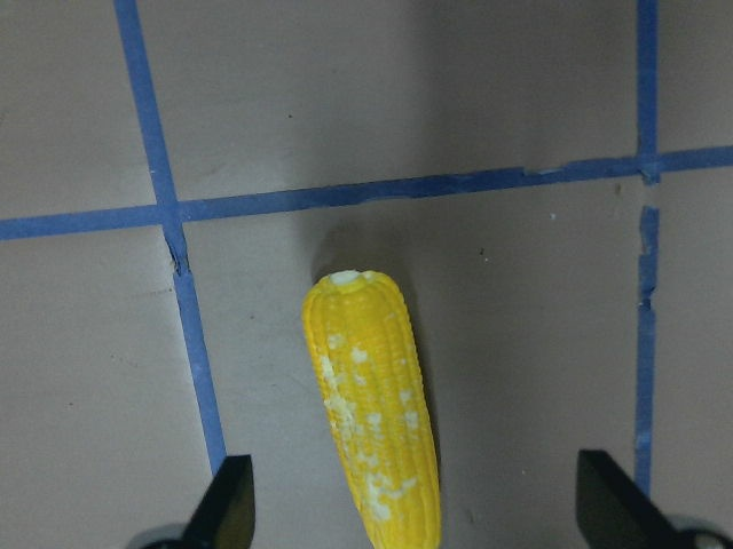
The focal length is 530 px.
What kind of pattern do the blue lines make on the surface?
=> A grid
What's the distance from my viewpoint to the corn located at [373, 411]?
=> 23.6 centimeters
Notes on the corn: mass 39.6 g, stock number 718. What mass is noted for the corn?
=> The corn's mass is noted as 39.6 g.
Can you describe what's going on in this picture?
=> A toy-like yellow object with pale worn patches lies on a dull grey surface marked with strips of blue tape. Two dark gripper fingers reach in from the bottom corners, one on each side of it.
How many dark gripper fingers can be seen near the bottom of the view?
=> Two
